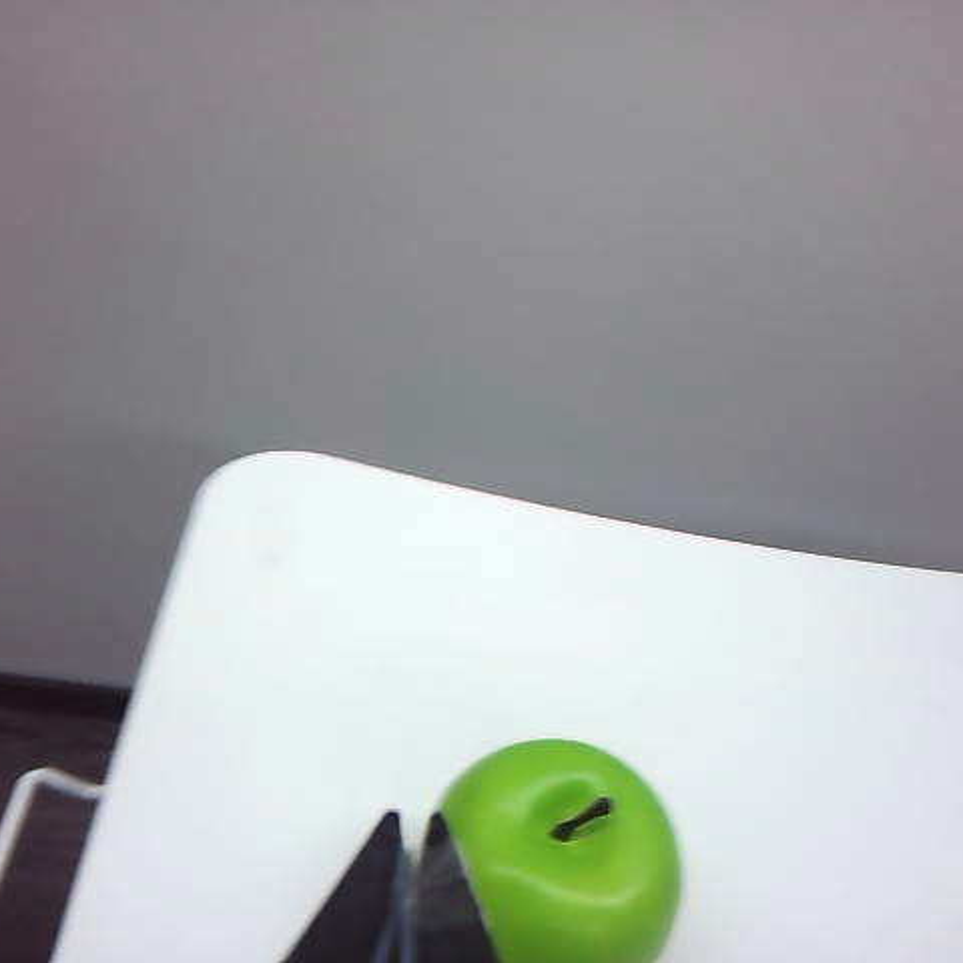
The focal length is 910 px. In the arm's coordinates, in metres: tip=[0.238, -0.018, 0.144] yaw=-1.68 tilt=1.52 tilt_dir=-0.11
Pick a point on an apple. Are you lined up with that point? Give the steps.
Apple: at (564, 837)
Where the gripper would land if lowered vertically: below the picture
Offset right in the picture ≈ 0.056 m
Offset up in the picture ≈ 0.116 m
Picture right, in the arm's axes = (cos(yaw), sin(yaw)) = (cos(-1.68), sin(-1.68)) = (-0.109, -0.994)
Picture up, in the arm's axes = (-sin(yaw), cos(yaw)) = (0.994, -0.109)
Move = offset right × picture right + offset up × picture up = 0.056 × (-0.109, -0.994) + 0.116 × (0.994, -0.109) = (0.109, -0.068) m
Goal = tip + move = (0.238, -0.018) + (0.109, -0.068) = (0.347, -0.086) m
Length of the move = √(0.109² + (-0.068)²) = 0.128 m
Lined up (within 0.02 m)? 0.128 ≥ 0.02, so no
